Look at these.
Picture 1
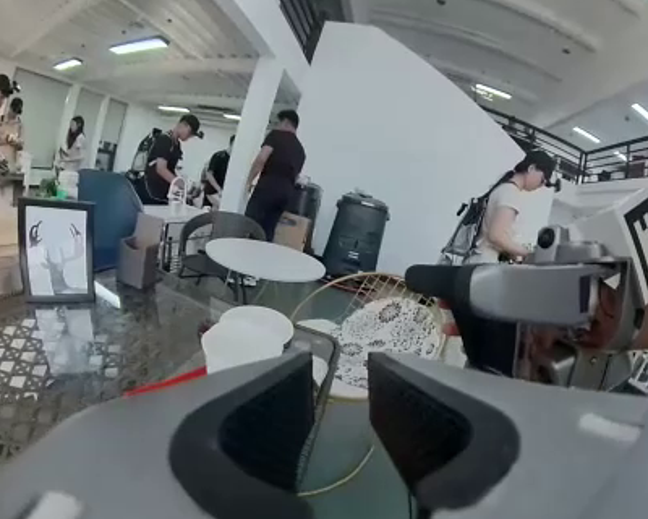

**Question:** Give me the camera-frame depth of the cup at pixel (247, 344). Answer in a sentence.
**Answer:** From where the picture was taken, the cup at pixel (247, 344) is about 0.33m away.

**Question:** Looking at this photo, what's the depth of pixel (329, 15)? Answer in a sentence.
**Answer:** The camera's distance to pixel (329, 15) comes out to 2.96m.

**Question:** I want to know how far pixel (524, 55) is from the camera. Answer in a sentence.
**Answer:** The distance between the lens and pixel (524, 55) is 3.29m.

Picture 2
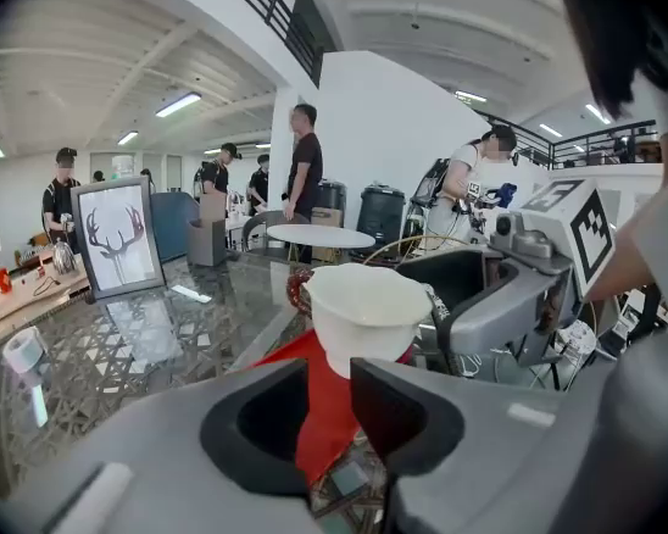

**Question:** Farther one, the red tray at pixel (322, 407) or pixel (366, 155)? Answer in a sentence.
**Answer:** Of the red tray at pixel (322, 407) and pixel (366, 155), the more remote from the camera is pixel (366, 155).

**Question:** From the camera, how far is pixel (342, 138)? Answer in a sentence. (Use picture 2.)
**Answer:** From the lens, pixel (342, 138) is about 2.57m away.

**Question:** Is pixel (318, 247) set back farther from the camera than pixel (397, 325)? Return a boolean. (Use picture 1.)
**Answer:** True

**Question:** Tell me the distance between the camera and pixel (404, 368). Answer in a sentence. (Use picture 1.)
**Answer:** The camera's distance to pixel (404, 368) comes out to 0.09m.

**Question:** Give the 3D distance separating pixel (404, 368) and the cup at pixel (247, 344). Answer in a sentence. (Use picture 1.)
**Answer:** Measured point to point, pixel (404, 368) and the cup at pixel (247, 344) are 0.29m apart.

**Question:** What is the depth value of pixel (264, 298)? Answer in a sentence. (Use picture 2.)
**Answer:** Seen from the camera, pixel (264, 298) lies at a depth of 0.29m.

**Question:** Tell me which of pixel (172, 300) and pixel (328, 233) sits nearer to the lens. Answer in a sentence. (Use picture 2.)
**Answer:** Comparing pixel (172, 300) and pixel (328, 233), the smaller distance from the camera belongs to pixel (172, 300).

